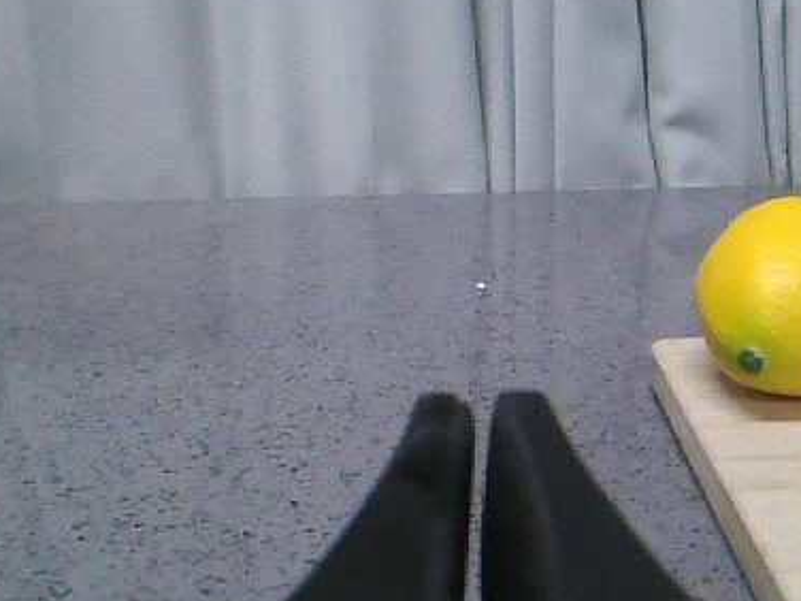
**Question:** Teleop check — nudging the hand 37 cm forward, would it still be short of the lemon at (795, 295)?
**Answer:** no

**Question:** Based on this wrist cam shot, is the lemon at (795, 295) left of where the TCP is now?
**Answer:** no

